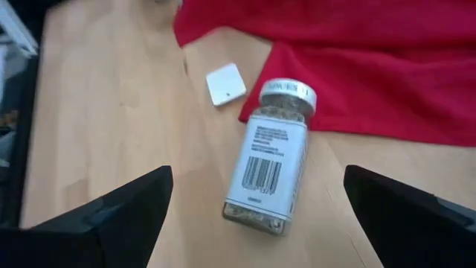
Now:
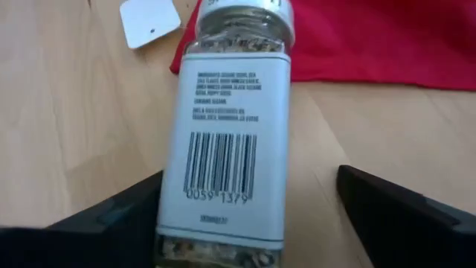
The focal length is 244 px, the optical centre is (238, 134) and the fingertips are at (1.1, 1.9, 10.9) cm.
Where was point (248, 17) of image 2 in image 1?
[287, 99]
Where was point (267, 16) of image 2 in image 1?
[298, 100]
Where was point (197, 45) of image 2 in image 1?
[258, 110]
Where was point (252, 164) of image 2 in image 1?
[277, 176]
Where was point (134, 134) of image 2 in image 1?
[211, 157]
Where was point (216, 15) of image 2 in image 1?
[270, 95]
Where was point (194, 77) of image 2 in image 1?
[255, 128]
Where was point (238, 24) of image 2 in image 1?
[281, 102]
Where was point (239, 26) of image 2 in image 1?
[282, 103]
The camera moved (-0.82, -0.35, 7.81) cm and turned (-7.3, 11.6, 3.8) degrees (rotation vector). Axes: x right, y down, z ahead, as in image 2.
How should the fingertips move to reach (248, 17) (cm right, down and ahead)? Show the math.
In image 1: (287, 99)
Lens distortion: small
Without the rotation = (287, 99) rotated by (7.3, -11.6, -3.8) degrees = (234, 66)
Disparity in y = 66 − 17 = 49 px
Pixels from centre = 66 − 134 = -68 px
Depth = (focal length × move down − pixels from centre × move ahead) ÷ disparity = (244 × (-0.35) − (-68) × 7.81) ÷ 49 = (-85.4 − (-531.08)) ÷ 49 = 445.68 ÷ 49 = 9.1 cm
Right of the camera = (x − centre x) × depth ÷ focal length = (248 − 238) × 9.1 ÷ 244 = 0.4 cm
Down from the camera = (y − centre y) × depth ÷ focal length = (17 − 134) × 9.1 ÷ 244 = -4.4 cm
Offset = (right, down, depth) − fingertips = (0.4, -4.4, 9.1) − (1.1, 1.9, 10.9) = (-0.7, -6.3, -1.8) cm
Between the fingers? no
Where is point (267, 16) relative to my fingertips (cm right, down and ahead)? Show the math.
In image 1: (298, 100)
Lens distortion: small
Without the rotation = (298, 100) rotated by (7.3, -11.6, -3.8) degrees = (245, 67)
Disparity in y = 67 − 16 = 51 px
Pixels from centre = 67 − 134 = -67 px
Depth = (focal length × move down − pixels from centre × move ahead) ÷ disparity = (244 × (-0.35) − (-67) × 7.81) ÷ 51 = (-85.4 − (-523.27)) ÷ 51 = 437.87 ÷ 51 = 8.6 cm
Right of the camera = (x − centre x) × depth ÷ focal length = (267 − 238) × 8.6 ÷ 244 = 1.0 cm
Down from the camera = (y − centre y) × depth ÷ focal length = (16 − 134) × 8.6 ÷ 244 = -4.2 cm
Offset = (right, down, depth) − fingertips = (1.0, -4.2, 8.6) − (1.1, 1.9, 10.9) = (-0.1, -6.1, -2.3) cm
Between the fingers? no
